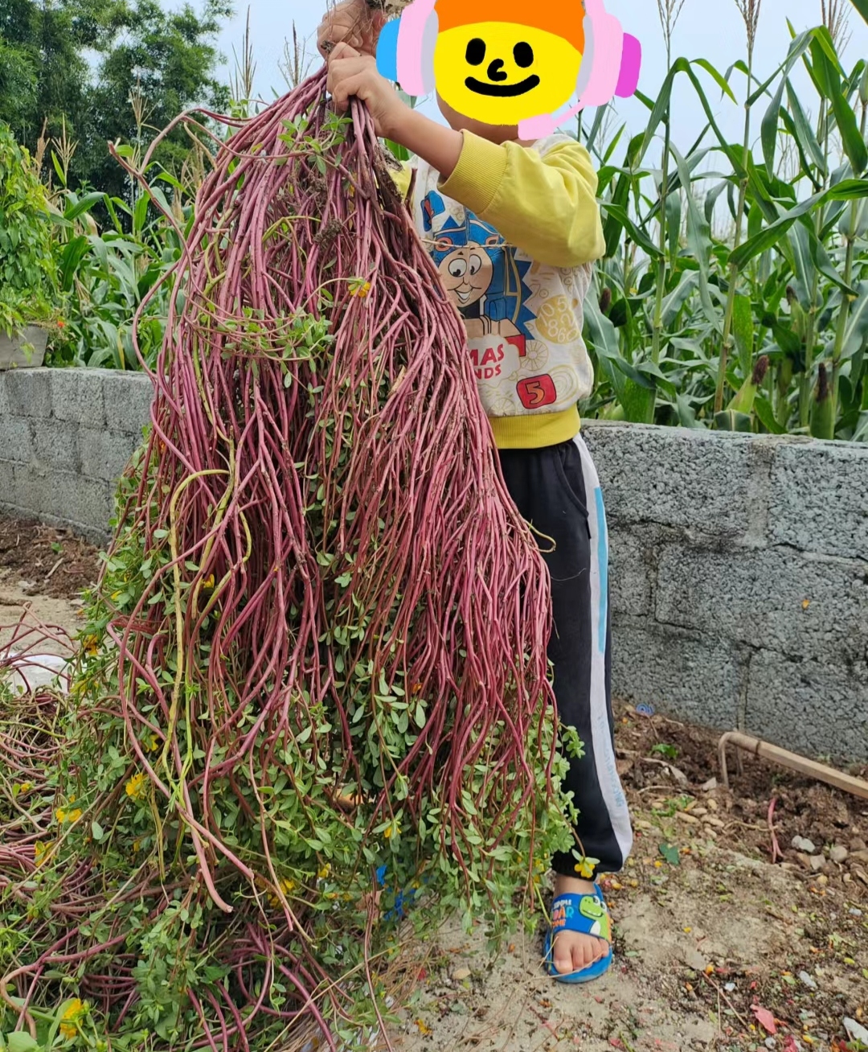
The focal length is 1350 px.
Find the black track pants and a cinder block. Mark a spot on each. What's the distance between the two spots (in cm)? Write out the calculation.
Black track pants: at (579, 634), depth ≈ 152.3 cm
Cinder block: at (675, 475), depth ≈ 193.2 cm
Offset in the image plane ≈ 26.5 cm
Depth offset = 193.2 − 152.3 = 40.9 cm
Total distance = √(offset in the image plane² + depth offset²) = √(26.5² + 40.9²) = 48.7 cm
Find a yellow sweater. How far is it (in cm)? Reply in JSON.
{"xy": [518, 277], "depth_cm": 143.9}
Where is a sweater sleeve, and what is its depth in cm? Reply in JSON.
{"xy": [533, 197], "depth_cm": 128.1}
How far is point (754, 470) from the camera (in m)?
1.850
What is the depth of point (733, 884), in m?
1.661
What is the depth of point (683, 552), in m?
1.950
